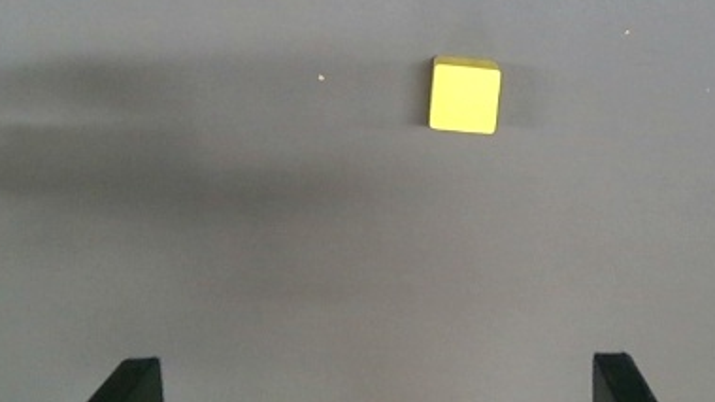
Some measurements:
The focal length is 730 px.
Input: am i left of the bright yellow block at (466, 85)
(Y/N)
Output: Y.
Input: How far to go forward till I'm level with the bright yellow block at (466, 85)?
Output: The approach-axis offset between the TCP and the bright yellow block at (466, 85) is 15.0 inches.
